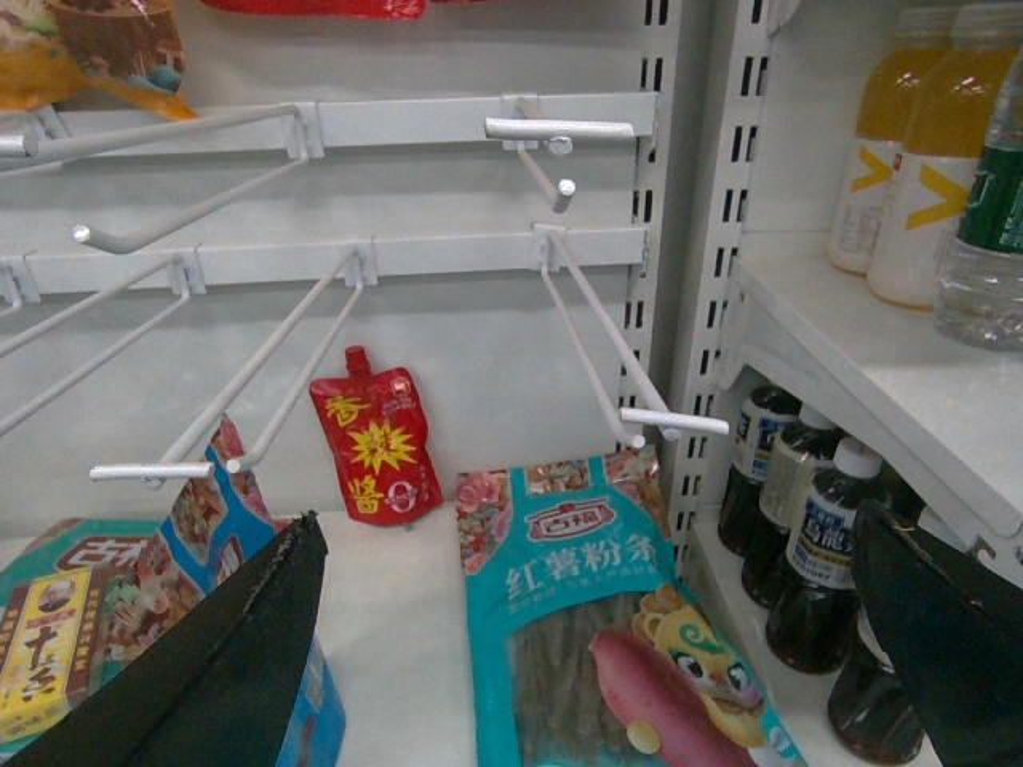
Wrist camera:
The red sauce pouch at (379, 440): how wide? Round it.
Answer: approx. 4 inches
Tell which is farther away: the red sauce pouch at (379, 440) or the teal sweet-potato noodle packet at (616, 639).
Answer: the red sauce pouch
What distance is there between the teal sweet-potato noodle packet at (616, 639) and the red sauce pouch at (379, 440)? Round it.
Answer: approx. 11 inches
